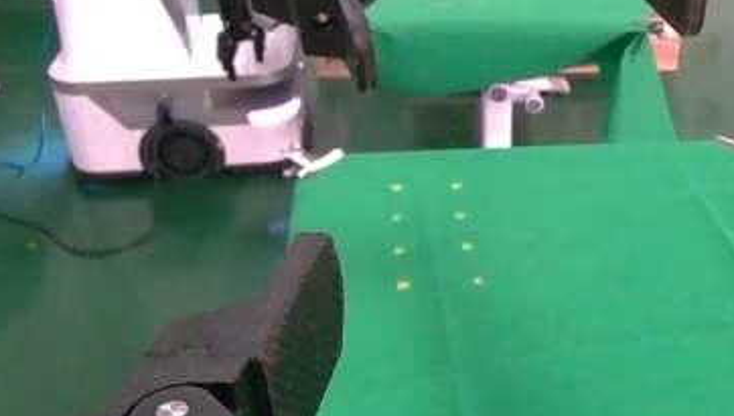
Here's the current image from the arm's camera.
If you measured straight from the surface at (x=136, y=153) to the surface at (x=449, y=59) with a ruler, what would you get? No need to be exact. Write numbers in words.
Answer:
eighty-nine centimetres
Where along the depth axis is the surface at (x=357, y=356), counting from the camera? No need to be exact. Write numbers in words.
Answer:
eighty centimetres
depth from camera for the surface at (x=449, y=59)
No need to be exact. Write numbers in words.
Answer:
one hundred forty-four centimetres
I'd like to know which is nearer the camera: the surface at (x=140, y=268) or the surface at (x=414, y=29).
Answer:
the surface at (x=414, y=29)
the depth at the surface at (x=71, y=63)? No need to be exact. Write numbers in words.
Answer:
one hundred ninety-nine centimetres
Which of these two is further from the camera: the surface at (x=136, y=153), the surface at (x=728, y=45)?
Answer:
the surface at (x=728, y=45)
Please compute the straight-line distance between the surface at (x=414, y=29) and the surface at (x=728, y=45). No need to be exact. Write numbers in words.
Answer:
one hundred sixty-eight centimetres
